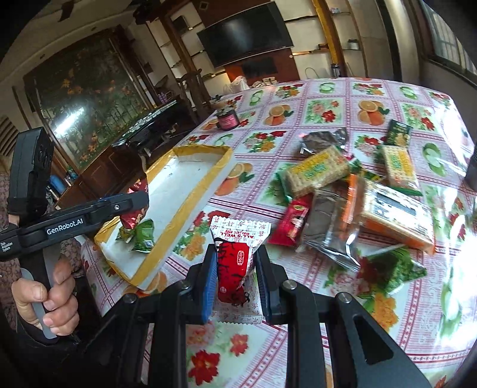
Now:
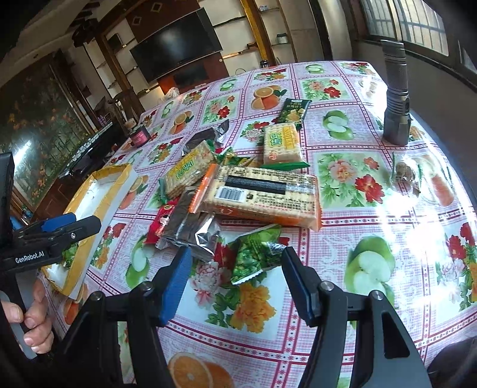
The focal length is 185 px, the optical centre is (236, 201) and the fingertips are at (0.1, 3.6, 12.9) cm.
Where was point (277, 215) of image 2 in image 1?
[411, 238]
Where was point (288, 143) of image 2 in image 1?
[406, 169]
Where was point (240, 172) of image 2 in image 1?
[383, 191]
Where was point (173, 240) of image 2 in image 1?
[319, 246]
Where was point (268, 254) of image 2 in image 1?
[411, 270]
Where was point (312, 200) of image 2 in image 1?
[430, 229]
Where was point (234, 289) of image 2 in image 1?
[370, 299]
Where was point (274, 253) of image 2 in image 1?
[415, 270]
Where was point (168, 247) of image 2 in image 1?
[303, 251]
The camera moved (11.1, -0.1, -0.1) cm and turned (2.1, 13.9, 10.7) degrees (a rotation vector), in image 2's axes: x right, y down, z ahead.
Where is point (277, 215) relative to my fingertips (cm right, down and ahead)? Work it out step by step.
In image 1: (411, 238)
Lens distortion: too large to triangulate
Depth ≈ 15.7 cm
Right of the camera = (x - centre x) × depth / focal length = (277 - 236) × 15.7 / 185 = 3.5 cm
Down from the camera = (y - centre y) × depth / focal length = (215 - 201) × 15.7 / 185 = 1.2 cm
From the fingertips = (right, down, depth) - fingertips = (3.5, 1.2, 15.7) - (0.1, 3.6, 12.9) = (3.4, -2.4, 2.8) cm
Between the fingers? no
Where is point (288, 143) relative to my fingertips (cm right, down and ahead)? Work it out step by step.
In image 1: (406, 169)
Lens distortion: too large to triangulate
Depth ≈ 22.3 cm
Right of the camera ≈ 6.7 cm
Down from the camera ≈ -7.5 cm
From the fingertips = (right, down, depth) - fingertips = (6.7, -7.5, 22.3) - (0.1, 3.6, 12.9) = (6.6, -11.1, 9.4) cm
Between the fingers? no
